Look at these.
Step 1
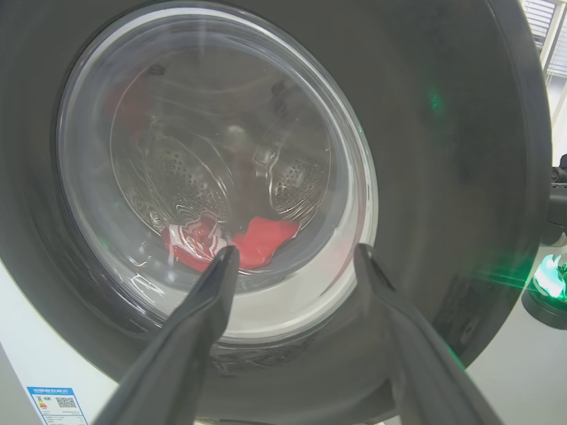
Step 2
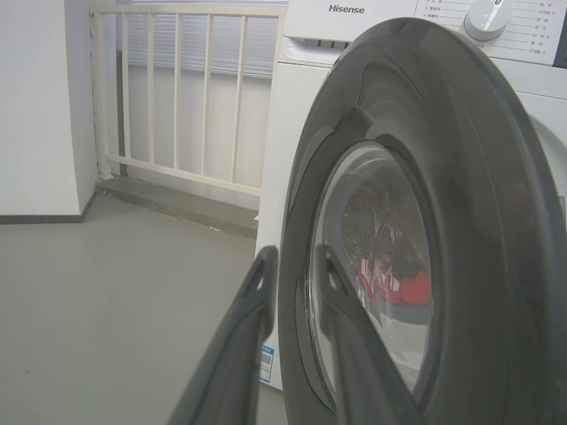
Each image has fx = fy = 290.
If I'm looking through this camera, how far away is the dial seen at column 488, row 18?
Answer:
Approximately 0.367 meters.
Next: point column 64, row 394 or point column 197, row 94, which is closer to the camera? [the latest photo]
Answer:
Point column 64, row 394.
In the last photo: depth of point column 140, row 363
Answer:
Approximately 0.753 meters.
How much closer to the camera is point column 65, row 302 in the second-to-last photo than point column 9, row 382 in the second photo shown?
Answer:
0.327 meters.
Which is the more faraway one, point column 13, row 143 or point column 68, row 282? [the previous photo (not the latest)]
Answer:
Point column 68, row 282.
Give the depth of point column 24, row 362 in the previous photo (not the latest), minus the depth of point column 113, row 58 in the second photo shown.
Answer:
-1.191 meters.
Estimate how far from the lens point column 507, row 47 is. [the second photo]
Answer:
Approximately 0.376 meters.
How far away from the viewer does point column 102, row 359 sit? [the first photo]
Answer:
Approximately 0.344 meters.
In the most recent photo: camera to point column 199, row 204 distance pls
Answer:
Approximately 1.684 meters.
